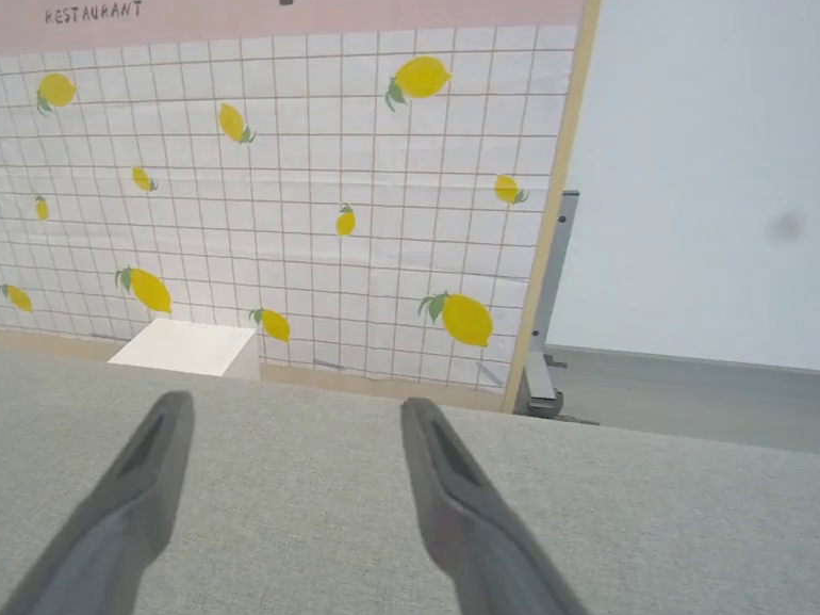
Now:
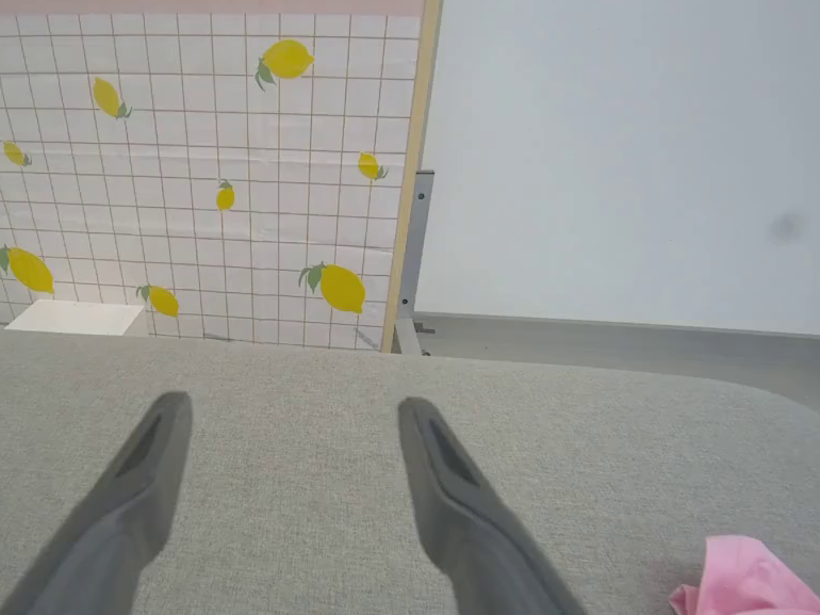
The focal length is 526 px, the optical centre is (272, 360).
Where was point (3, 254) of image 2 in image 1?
[127, 274]
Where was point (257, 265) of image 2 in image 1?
[374, 293]
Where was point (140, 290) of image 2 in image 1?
[253, 313]
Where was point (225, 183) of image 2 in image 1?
[346, 208]
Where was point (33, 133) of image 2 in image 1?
[160, 159]
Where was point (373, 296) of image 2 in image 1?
[502, 329]
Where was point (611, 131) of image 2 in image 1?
[802, 147]
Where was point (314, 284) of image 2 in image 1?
[435, 313]
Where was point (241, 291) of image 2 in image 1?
[356, 318]
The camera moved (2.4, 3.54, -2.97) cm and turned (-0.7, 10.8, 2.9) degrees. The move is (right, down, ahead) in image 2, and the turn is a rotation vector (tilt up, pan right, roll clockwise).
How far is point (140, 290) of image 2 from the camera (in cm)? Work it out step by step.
Same point in image 1: (253, 313)
Lens distortion: small
With the camera's turn undone = (253, 313) rotated by (0.7, -10.8, -2.9) degrees = (149, 309)
Disparity in y = 309 − 290 = 19 px
Pixels from centre = 309 − 360 = -51 px
Depth = (focal length × move down − pixels from centre × move ahead) / disparity = (526 × 3.54 − (-51) × (-2.97)) / 19 = (1862.04 − 151.47) / 19 = 1710.57 / 19 = 90.0 cm
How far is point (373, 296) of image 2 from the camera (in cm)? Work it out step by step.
Same point in image 1: (502, 329)
Lens distortion: small
With the camera's turn undone = (502, 329) rotated by (0.7, -10.8, -2.9) degrees = (390, 316)
Disparity in y = 316 − 296 = 20 px
Pixels from centre = 316 − 360 = -44 px
Depth = (focal length × move down − pixels from centre × move ahead) / disparity = (526 × 3.54 − (-44) × (-2.97)) / 20 = (1862.04 − 130.68) / 20 = 1731.36 / 20 = 86.6 cm
